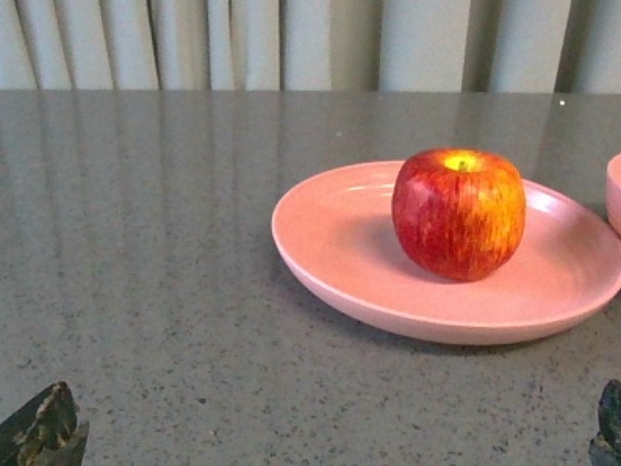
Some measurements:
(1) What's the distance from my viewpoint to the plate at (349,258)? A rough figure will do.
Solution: 368 mm
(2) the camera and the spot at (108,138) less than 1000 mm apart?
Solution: yes
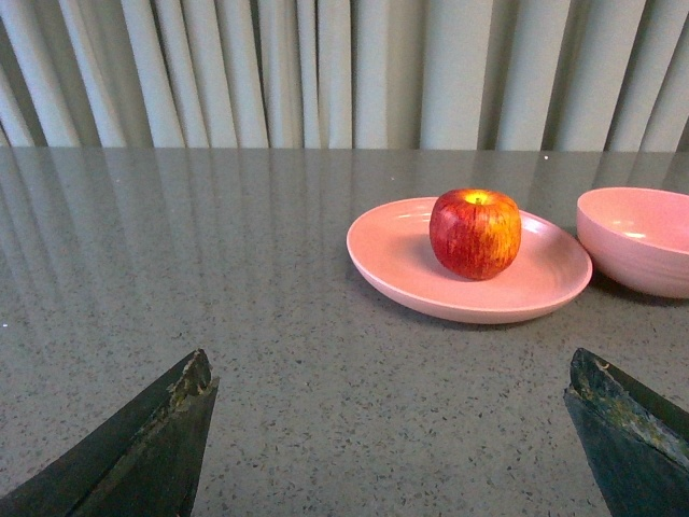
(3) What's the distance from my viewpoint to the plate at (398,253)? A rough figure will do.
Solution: 382 mm
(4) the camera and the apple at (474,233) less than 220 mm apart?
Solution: no
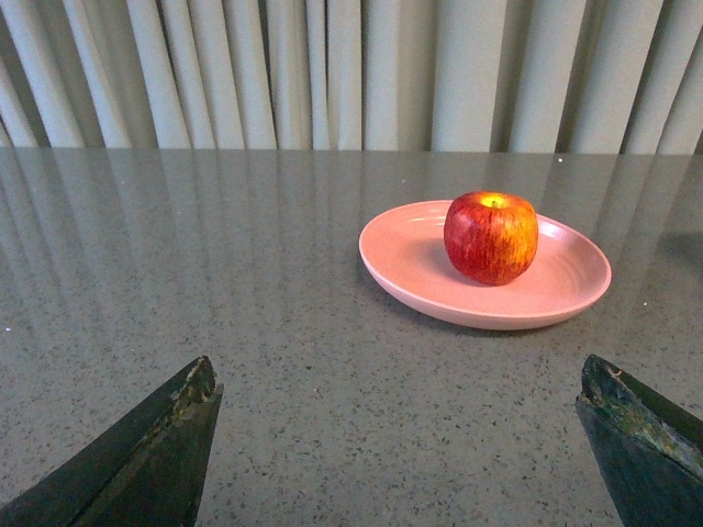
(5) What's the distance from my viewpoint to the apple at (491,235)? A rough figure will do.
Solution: 309 mm
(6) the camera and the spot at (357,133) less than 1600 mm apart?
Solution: yes
